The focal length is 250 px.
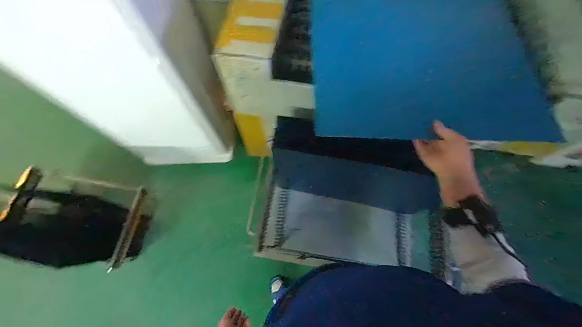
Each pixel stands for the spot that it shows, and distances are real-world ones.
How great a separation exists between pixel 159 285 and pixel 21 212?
2.959 feet

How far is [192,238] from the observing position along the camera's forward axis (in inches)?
75.56

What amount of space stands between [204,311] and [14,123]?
6.277ft

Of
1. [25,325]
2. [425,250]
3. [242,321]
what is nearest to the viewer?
[242,321]

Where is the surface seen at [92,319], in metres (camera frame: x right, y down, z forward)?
(-1.293, 1.014, 1.636)

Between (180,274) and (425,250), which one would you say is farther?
(180,274)

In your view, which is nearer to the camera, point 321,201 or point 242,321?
point 242,321

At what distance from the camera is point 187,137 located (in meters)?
1.862

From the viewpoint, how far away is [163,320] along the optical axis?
1.694m

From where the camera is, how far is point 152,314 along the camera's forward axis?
1695 millimetres

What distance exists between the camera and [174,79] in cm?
97.6

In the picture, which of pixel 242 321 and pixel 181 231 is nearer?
pixel 242 321

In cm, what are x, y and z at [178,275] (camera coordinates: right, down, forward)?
(-82.3, 81.7, 183.0)

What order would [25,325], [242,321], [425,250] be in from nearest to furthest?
[242,321] → [425,250] → [25,325]

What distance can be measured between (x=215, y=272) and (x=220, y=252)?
144 mm

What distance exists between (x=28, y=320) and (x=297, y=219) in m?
1.800

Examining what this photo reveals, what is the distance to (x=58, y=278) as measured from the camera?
1.567 meters

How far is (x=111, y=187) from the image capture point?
147.3cm

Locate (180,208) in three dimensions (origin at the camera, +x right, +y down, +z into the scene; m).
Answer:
(-0.857, 0.351, 1.951)

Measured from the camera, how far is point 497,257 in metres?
0.445

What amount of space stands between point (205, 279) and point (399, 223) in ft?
4.890

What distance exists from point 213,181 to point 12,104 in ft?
4.832

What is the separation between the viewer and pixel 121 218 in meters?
1.480
